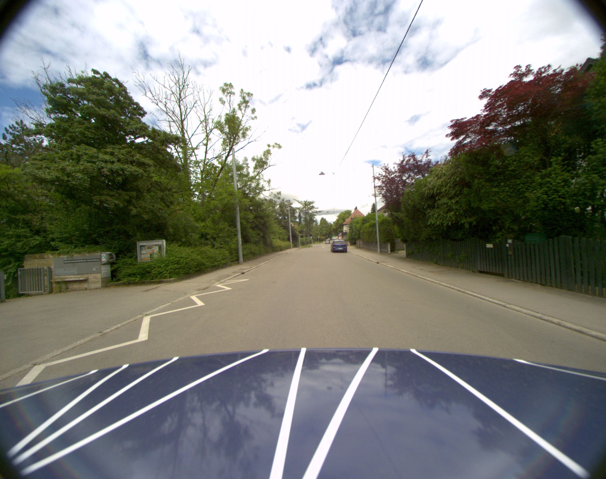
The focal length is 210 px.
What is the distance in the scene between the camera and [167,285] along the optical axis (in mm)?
9100

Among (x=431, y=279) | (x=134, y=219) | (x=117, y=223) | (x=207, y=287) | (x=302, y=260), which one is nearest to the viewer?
(x=431, y=279)

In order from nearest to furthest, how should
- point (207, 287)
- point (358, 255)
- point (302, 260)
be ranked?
point (207, 287) < point (302, 260) < point (358, 255)

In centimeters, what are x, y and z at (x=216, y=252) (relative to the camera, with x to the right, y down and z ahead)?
(-568, 71, 1378)

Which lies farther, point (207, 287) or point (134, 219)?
point (134, 219)

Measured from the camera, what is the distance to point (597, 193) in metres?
4.42

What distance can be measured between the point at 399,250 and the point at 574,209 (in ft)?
45.9

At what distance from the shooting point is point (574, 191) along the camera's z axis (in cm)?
470

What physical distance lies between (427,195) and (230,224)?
1453cm

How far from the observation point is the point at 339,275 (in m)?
9.99

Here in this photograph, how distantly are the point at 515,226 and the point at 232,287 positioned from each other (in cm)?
979

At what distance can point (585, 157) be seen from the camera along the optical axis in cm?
554

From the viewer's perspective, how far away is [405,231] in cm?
1314

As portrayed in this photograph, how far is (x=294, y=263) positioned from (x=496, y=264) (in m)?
11.5

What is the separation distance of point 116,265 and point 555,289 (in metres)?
15.3

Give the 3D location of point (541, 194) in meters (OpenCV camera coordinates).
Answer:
(5.87, -1.18, 5.27)

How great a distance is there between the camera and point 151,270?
927 cm

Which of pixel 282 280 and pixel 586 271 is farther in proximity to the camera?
pixel 282 280

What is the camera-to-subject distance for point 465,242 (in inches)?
332

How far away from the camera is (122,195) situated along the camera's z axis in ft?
27.4

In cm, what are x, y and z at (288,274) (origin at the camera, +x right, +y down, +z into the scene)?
(-79, 165, 1067)

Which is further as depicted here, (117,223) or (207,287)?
(117,223)

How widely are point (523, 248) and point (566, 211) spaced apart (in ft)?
4.91
